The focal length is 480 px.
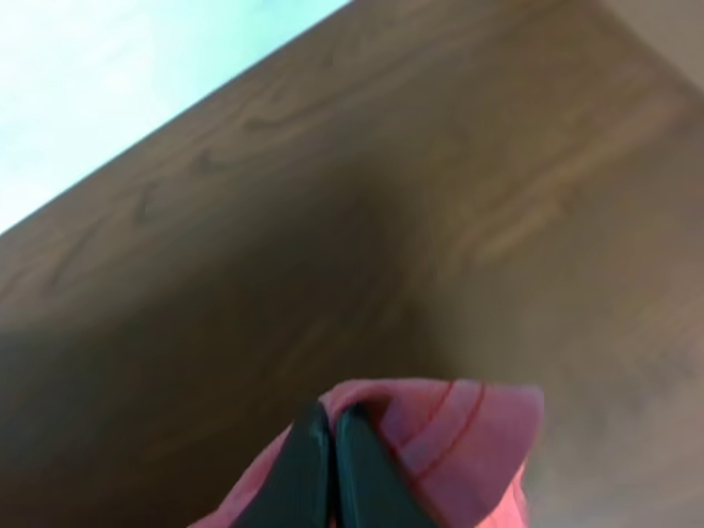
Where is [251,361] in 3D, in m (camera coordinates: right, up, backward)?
(-0.101, -0.097, -0.471)

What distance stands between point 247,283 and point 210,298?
1.69 inches

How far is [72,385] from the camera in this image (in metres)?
0.498

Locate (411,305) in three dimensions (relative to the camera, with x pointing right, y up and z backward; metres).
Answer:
(0.056, -0.040, -0.458)

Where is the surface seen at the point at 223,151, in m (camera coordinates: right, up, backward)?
(-0.147, 0.128, -0.536)

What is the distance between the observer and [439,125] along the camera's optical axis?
19.63 inches

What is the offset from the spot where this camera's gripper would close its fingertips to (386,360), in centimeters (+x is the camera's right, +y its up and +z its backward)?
(3.7, -5.6, -35.5)

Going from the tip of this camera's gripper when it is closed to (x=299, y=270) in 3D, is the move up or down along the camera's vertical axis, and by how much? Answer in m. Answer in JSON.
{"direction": "up", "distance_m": 0.028}

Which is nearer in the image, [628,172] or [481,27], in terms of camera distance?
[628,172]

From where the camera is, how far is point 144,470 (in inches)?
18.20

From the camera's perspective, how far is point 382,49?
0.533 meters

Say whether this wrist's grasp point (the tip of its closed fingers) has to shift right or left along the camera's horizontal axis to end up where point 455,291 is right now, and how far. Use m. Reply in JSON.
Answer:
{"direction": "right", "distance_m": 0.102}

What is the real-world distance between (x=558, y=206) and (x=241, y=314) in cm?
32.7

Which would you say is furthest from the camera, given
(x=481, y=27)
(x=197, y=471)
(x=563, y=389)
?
(x=481, y=27)

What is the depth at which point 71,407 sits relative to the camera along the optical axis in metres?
0.492

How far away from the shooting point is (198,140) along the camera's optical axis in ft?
1.789

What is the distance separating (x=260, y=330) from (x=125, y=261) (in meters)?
0.183

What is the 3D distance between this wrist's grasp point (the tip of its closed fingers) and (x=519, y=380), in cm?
37.1

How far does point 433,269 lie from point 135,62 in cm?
36.1

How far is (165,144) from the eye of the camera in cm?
55.3

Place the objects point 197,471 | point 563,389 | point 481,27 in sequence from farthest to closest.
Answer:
point 481,27 > point 197,471 > point 563,389

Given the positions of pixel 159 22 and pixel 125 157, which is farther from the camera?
pixel 125 157

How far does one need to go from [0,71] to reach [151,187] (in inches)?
7.10

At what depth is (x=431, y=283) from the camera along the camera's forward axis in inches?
18.11

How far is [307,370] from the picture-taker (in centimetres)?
46.0

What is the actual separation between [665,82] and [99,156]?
605 mm

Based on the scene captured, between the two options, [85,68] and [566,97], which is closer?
[85,68]
